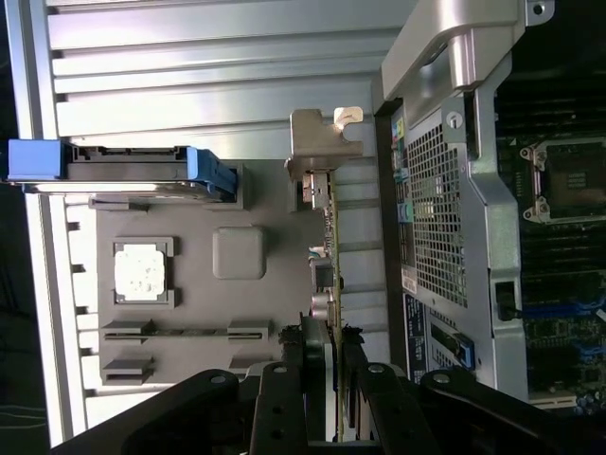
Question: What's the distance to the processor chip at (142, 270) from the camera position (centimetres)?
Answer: 32.9

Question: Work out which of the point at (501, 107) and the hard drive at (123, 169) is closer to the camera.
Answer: hard drive at (123, 169)

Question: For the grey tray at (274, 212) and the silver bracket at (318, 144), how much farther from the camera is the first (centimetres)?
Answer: 21.1

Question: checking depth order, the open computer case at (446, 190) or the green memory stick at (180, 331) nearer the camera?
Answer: open computer case

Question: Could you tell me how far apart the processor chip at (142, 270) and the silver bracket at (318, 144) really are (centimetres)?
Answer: 25.2

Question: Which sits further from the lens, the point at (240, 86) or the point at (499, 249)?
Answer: point at (240, 86)

